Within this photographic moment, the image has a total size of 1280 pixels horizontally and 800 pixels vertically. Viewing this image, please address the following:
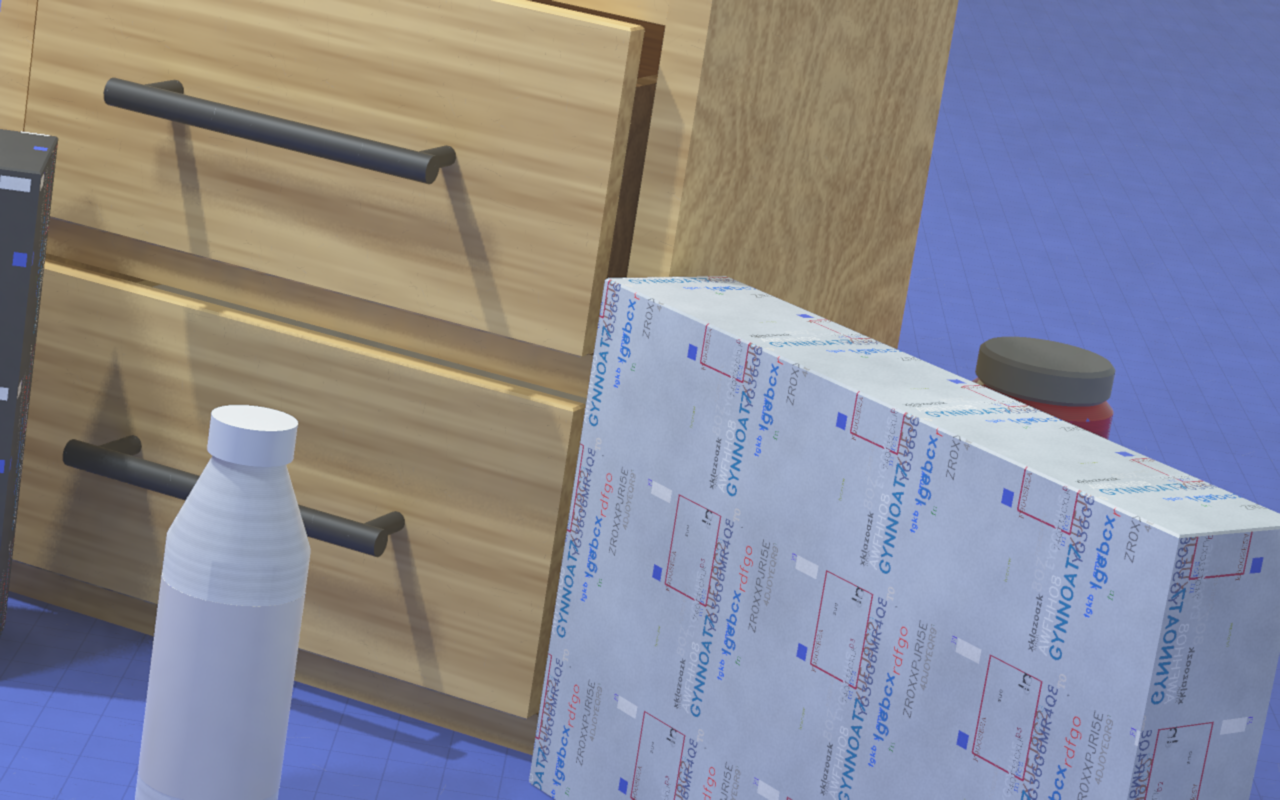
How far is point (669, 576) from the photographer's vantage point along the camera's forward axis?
1242 mm

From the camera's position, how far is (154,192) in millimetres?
1361

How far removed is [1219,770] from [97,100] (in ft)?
1.765

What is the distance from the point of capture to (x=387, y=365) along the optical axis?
4.363ft

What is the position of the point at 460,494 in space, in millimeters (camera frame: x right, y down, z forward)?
(-69, 36, 1326)

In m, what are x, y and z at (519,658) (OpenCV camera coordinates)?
(-0.046, 0.099, 1.327)

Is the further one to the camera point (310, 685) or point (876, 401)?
point (310, 685)

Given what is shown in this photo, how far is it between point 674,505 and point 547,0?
41.3 centimetres

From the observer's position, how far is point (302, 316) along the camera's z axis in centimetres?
135.6

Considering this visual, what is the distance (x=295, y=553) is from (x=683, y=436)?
145 millimetres

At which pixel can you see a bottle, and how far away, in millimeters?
(228, 620), 1193 millimeters

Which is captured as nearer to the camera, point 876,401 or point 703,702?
point 876,401

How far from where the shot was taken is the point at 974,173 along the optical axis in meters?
2.738

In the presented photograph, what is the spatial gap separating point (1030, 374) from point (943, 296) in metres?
0.839

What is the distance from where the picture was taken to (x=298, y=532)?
3.950 ft

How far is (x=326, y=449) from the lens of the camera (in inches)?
53.07

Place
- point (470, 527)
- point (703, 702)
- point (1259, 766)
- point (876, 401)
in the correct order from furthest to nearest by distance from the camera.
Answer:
1. point (1259, 766)
2. point (470, 527)
3. point (703, 702)
4. point (876, 401)

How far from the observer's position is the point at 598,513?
4.182 ft
